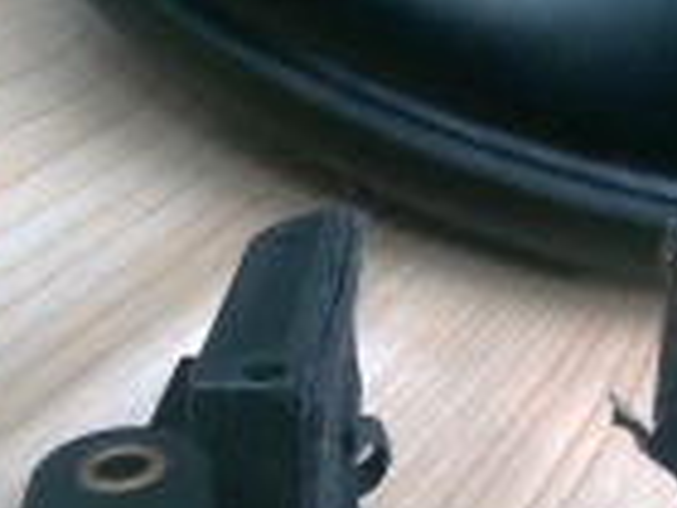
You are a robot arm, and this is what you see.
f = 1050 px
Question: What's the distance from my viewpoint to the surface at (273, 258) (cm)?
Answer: roughly 9.8 cm

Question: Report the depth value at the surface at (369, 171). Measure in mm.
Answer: roughly 179 mm

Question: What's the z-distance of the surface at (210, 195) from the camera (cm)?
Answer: roughly 18.7 cm

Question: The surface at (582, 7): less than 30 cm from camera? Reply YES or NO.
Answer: YES

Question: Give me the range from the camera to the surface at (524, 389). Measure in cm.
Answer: roughly 17.4 cm

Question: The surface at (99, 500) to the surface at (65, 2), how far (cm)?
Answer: roughly 15.8 cm

